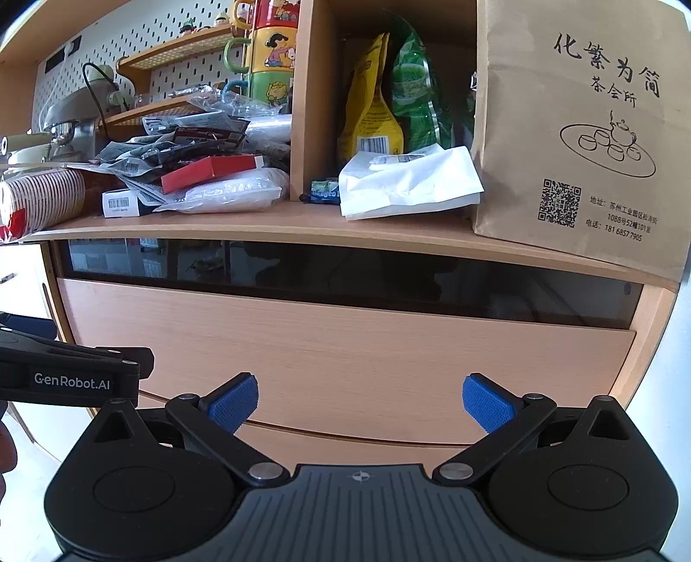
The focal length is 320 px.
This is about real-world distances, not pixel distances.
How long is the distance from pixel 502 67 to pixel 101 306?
1.606ft

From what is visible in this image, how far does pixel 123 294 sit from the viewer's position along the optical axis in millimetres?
301

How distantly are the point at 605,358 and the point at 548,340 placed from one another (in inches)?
3.59

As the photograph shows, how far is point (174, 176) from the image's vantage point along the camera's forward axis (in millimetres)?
242

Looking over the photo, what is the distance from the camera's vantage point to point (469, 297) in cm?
26.6

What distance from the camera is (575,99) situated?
0.17 m

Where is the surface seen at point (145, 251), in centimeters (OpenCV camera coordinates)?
(-22.3, -5.0, 28.0)

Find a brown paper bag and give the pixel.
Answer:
(583,130)

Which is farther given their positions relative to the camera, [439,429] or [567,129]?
[439,429]

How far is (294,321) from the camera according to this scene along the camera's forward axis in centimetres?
28.9

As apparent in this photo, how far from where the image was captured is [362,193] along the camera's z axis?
8.56 inches

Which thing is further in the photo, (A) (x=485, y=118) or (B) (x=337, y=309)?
(B) (x=337, y=309)

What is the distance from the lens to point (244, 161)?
292mm

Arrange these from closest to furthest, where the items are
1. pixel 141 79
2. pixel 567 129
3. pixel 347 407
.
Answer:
pixel 567 129 → pixel 347 407 → pixel 141 79

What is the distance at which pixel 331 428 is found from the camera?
0.34 meters

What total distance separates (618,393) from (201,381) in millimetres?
499

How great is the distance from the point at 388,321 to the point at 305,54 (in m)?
0.30

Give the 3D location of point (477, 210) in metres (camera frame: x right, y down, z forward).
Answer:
(0.090, -0.068, 0.228)
